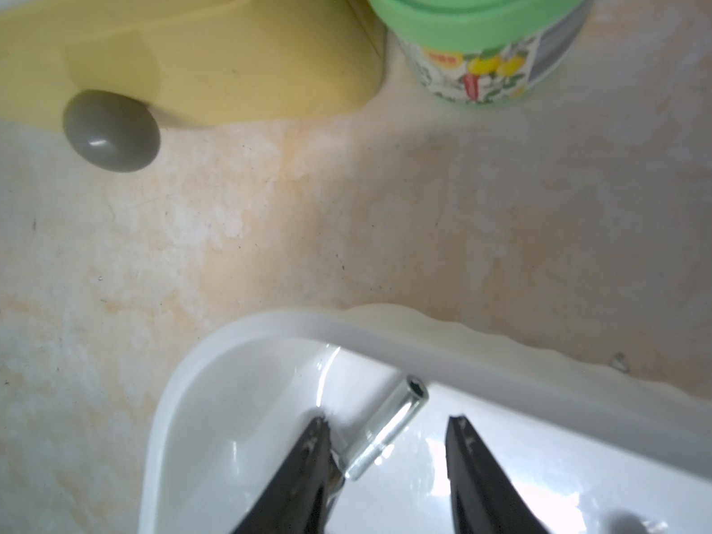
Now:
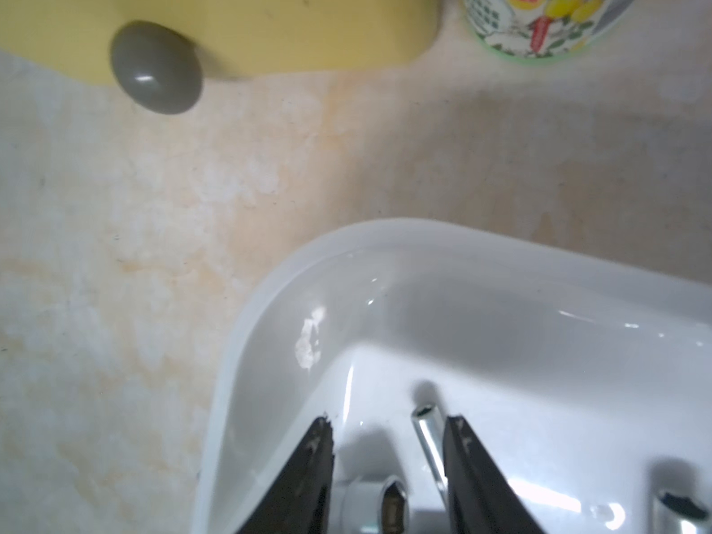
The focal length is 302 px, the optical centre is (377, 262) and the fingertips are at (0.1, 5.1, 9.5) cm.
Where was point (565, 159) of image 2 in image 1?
[514, 203]
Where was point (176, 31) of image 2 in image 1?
[128, 96]
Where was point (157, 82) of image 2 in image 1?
[111, 144]
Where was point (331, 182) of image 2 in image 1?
[291, 226]
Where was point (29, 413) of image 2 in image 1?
[30, 443]
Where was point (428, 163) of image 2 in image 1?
[381, 207]
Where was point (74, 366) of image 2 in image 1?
[67, 400]
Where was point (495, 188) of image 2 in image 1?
[447, 233]
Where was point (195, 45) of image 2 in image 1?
[149, 105]
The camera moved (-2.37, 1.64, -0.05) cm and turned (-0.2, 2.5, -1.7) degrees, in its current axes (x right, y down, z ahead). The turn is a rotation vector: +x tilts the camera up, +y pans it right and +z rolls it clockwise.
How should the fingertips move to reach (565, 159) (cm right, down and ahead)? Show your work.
Same point in image 1: (514, 203)
Lens distortion: small
Corrected for the turn = (514, 203) rotated by (0.2, -2.5, 1.7) degrees = (500, 207)
Parallax in x = 500 - 565 = -65 px
Pixels from centre = 500 - 377 = 123 px
Depth = (focal length * move right - pixels from centre * move ahead) / parallax = (302 * (-2.37) - 123 * (-0.05)) / (-65) = (-715.74 - (-6.15)) / (-65) = -709.59 / (-65) = 10.9 cm
Right of the camera ≈ 6.7 cm
Down from the camera ≈ -3.5 cm
From the fingertips = (right, down, depth) - fingertips = (6.7, -3.5, 10.9) - (0.1, 5.1, 9.5) = (6.6, -8.6, 1.4) cm
Is that point where the fingertips would close? no
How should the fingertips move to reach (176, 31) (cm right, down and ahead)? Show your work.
Same point in image 1: (128, 96)
Lens distortion: small
Corrected for the turn = (128, 96) rotated by (0.2, -2.5, 1.7) degrees = (110, 80)
Parallax in x = 110 - 176 = -66 px
Pixels from centre = 110 - 377 = -267 px
Depth = (focal length * move right - pixels from centre * move ahead) / parallax = (302 * (-2.37) - (-267) * (-0.05)) / (-66) = (-715.74 - 13.35) / (-66) = -729.09 / (-66) = 11.0 cm
Right of the camera ≈ -7.4 cm
Down from the camera ≈ -7.9 cm
From the fingertips = (right, down, depth) - fingertips = (-7.4, -7.9, 11.0) - (0.1, 5.1, 9.5) = (-7.5, -13.0, 1.5) cm
Is that point where the fingertips would close? no
